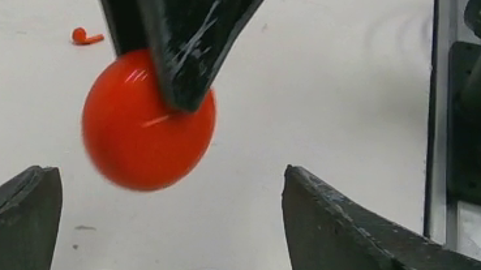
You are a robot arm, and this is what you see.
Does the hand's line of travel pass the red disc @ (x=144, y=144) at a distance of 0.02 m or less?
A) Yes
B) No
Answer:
A
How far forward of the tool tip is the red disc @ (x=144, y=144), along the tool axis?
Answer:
1.4 cm
